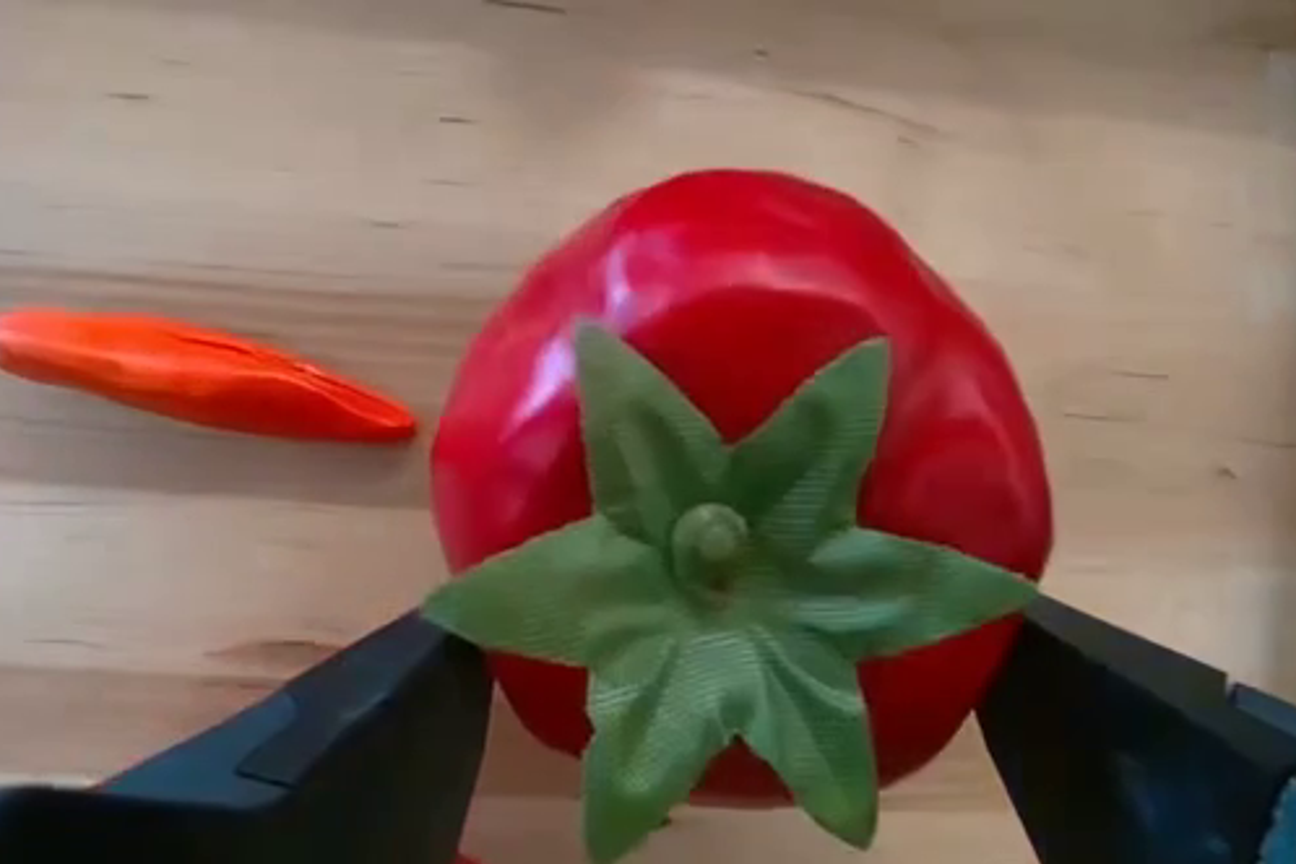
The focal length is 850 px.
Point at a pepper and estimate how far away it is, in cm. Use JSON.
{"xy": [188, 373], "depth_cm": 12.2}
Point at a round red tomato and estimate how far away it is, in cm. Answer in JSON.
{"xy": [737, 269], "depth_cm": 7.7}
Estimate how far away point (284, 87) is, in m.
0.13
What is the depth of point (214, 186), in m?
0.13
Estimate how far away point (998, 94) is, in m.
0.14
